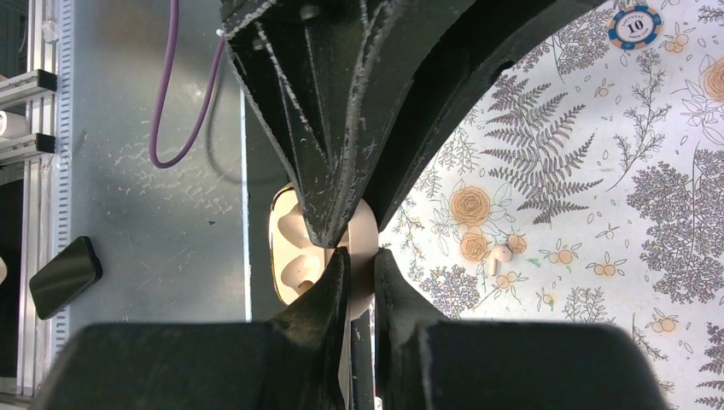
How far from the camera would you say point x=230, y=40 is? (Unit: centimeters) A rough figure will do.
The depth is 12 cm.
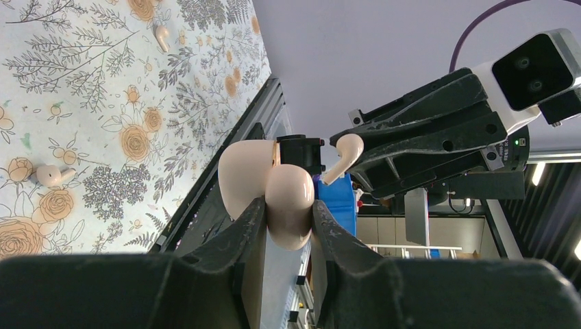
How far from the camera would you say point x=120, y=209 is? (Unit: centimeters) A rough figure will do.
The depth is 31 cm.
